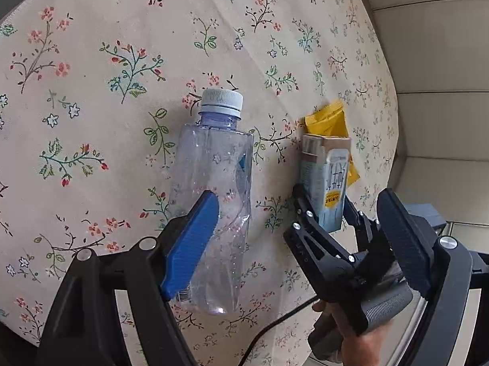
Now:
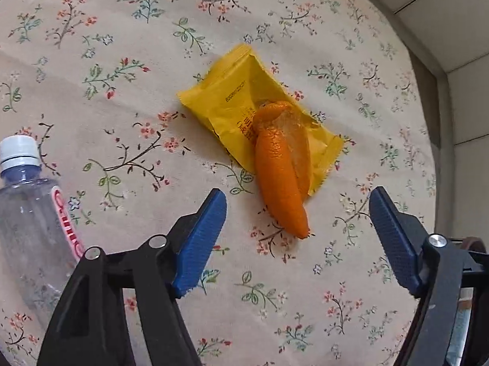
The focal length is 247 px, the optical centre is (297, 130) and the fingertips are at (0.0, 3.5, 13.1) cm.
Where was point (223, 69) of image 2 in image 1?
[328, 113]
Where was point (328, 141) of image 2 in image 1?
[352, 174]
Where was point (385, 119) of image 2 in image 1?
[372, 174]
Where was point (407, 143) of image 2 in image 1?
[374, 193]
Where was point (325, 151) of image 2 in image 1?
[349, 179]
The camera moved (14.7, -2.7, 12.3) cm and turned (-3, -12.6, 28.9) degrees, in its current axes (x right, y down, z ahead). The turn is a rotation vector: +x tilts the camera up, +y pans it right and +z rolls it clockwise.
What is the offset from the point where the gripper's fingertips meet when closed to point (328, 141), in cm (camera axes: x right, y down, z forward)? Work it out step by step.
In image 1: (352, 174)
Lens distortion: small
Corrected for the turn = (352, 174) rotated by (3, 12.6, -28.9) degrees = (423, 116)
Disparity in x = 423 - 328 = 95 px
Pixels from centre = 423 - 297 = 126 px
Depth = (focal length * move right - pixels from centre * move ahead) / disparity = (247 * 14.7 - 126 * 12.3) / 95 = (3630.9 - 1549.8) / 95 = 2081.1 / 95 = 21.9 cm
Right of the camera = (x - centre x) * depth / focal length = (328 - 297) * 21.9 / 247 = 2.7 cm
Down from the camera = (y - centre y) * depth / focal length = (141 - 130) * 21.9 / 247 = 1.0 cm
From the fingertips = (right, down, depth) - fingertips = (2.7, 1.0, 21.9) - (0.0, 3.5, 13.1) = (2.7, -2.5, 8.8) cm
Between the fingers? no
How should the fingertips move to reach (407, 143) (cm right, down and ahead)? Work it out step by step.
In image 1: (374, 193)
Lens distortion: too large to triangulate
Depth by eye ~ 30.7 cm
Right of the camera ~ 14.6 cm
Down from the camera ~ 1.8 cm
From the fingertips = (right, down, depth) - fingertips = (14.6, 1.8, 30.7) - (0.0, 3.5, 13.1) = (14.6, -1.7, 17.6) cm
Between the fingers? no
